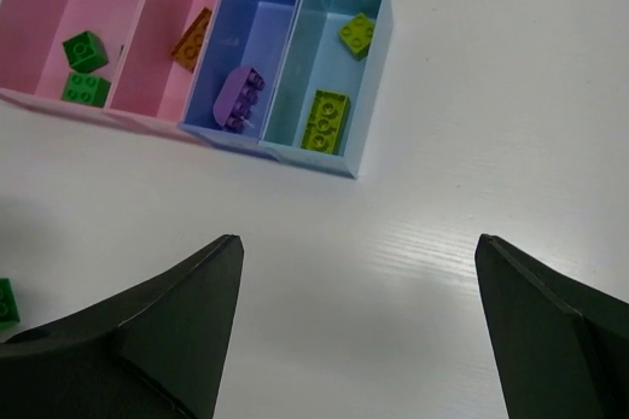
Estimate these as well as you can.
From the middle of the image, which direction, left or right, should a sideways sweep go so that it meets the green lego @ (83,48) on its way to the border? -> Left.
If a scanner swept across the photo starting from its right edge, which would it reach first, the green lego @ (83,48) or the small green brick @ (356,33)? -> The small green brick.
